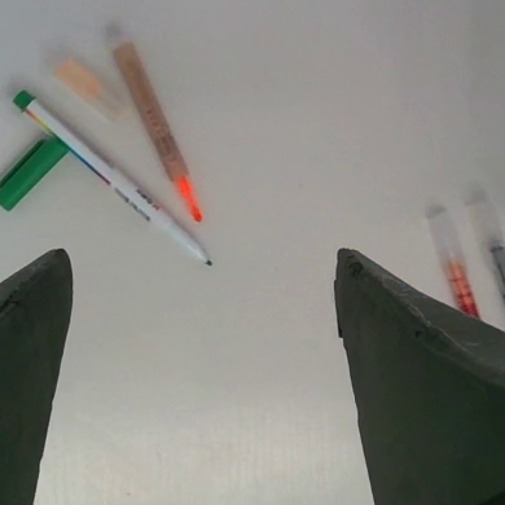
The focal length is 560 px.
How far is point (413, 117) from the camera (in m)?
0.34
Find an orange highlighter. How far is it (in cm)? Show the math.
Location: (127, 58)
Edges: (115, 32), (199, 222)
Size in pixels = sqrt((199 - 115)^2 + (222 - 32)^2) = 208 px
True size: about 11.1 cm
Distance from the camera = focal length * true size / size in pixels = 560 * 11.1 / 208 = 29.9 cm
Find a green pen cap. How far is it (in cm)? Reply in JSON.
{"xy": [47, 152], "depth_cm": 28.0}
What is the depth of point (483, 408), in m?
0.07
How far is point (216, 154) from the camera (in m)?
0.31
